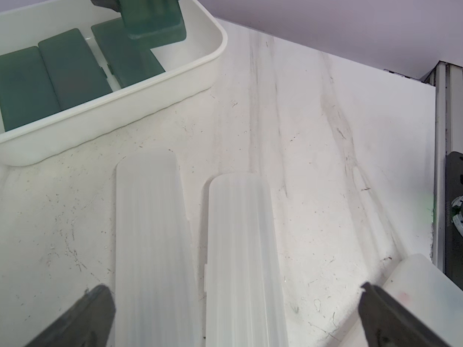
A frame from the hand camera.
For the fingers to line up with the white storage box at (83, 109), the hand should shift 18.2 centimeters to the left.
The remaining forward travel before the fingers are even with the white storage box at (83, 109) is 22.0 centimeters.
